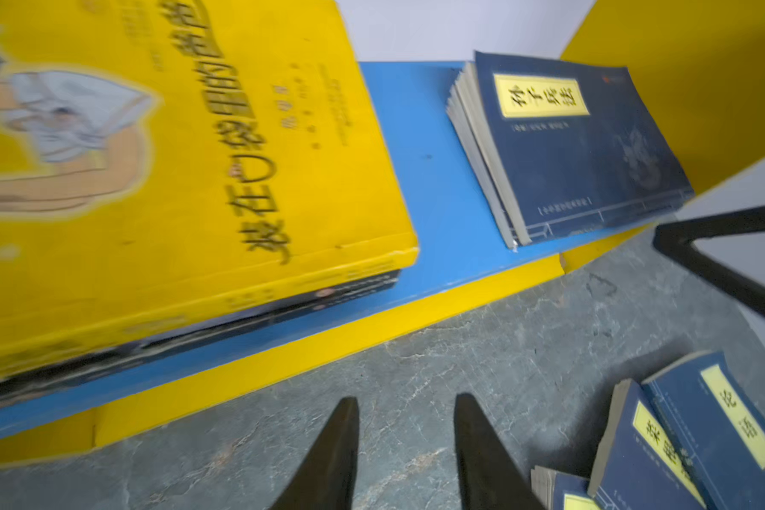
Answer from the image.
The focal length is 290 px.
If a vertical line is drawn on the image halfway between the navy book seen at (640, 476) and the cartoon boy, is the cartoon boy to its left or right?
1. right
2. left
2
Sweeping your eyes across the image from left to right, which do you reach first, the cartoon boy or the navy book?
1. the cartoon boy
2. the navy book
1
